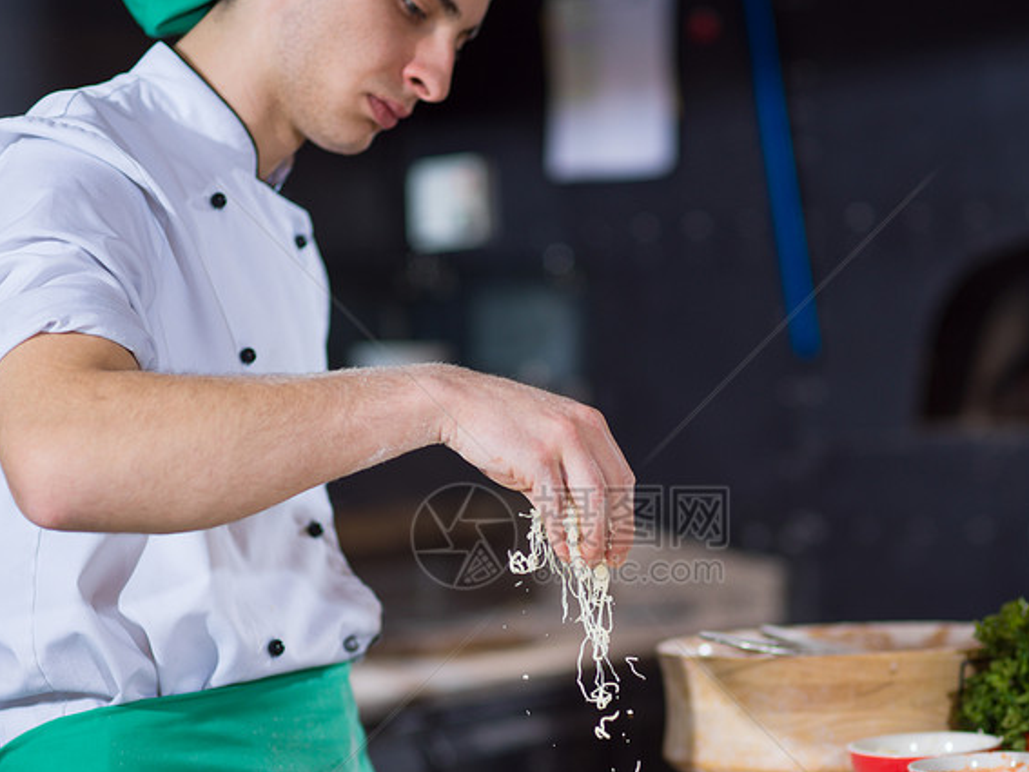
- the depth at the white chef jacket at <176, 302>? Roughly is fine.
- About 1.9 m from the camera.
